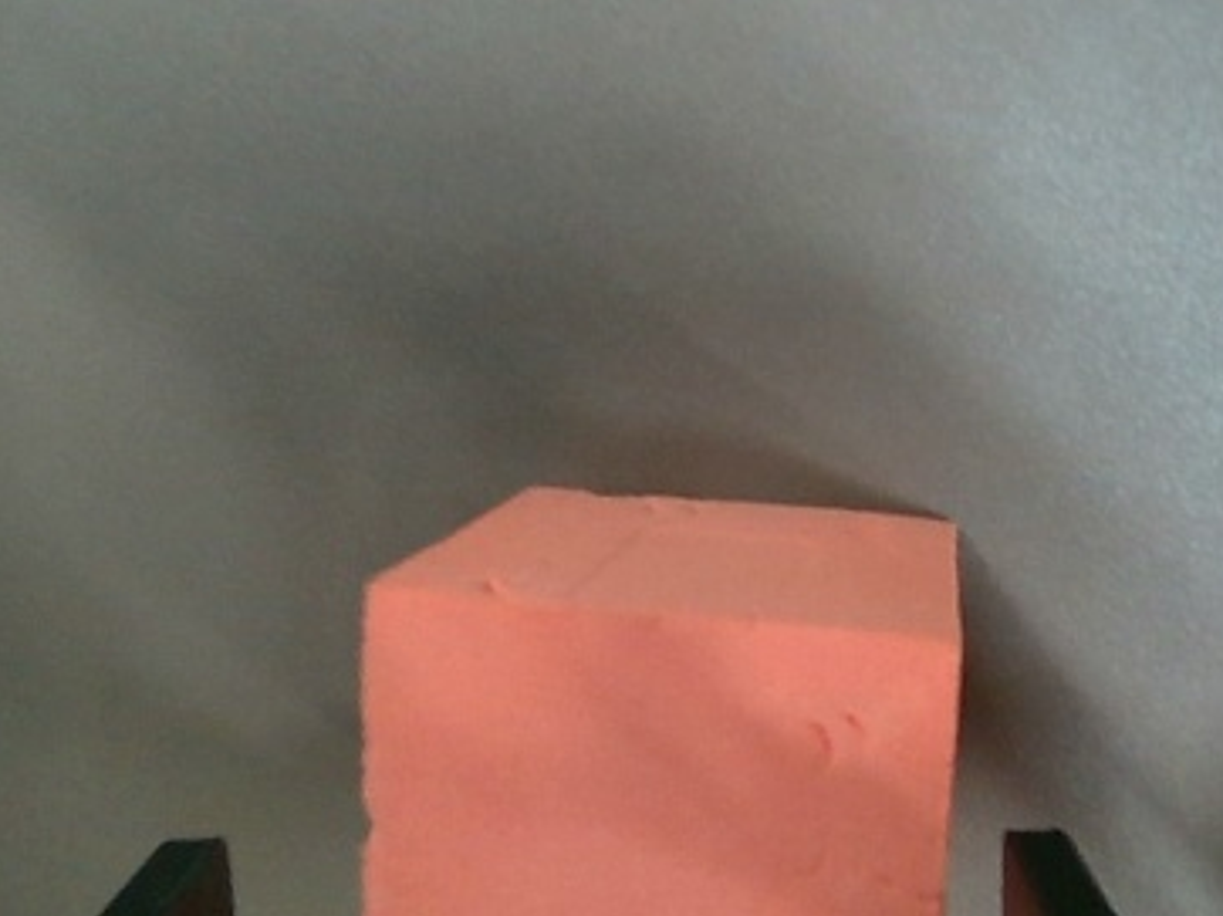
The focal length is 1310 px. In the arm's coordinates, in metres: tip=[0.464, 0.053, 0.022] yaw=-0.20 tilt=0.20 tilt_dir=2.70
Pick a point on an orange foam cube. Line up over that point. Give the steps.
Orange foam cube: at (657, 833)
Going straight down, the gripper lands at: (621, 856)
Error right in the image ~ 0.014 m
Error up in the image ~ 0.018 m
Image right, in the arm's axes = (cos(yaw), sin(yaw)) = (cos(-0.20), sin(-0.20)) = (0.980, -0.199)
Image up, in the arm's axes = (-sin(yaw), cos(yaw)) = (0.199, 0.980)
Move = error right * image right + error up * image up = 0.014 * (0.980, -0.199) + 0.018 * (0.199, 0.980) = (0.017, 0.015) m
Goal = tip + move = (0.464, 0.053) + (0.017, 0.015) = (0.481, 0.068) m
Length of the move = sqrt(0.017**2 + 0.015**2) = 0.023 m
Already lined up (within 0.02 m)? 0.023 >= 0.02, so no
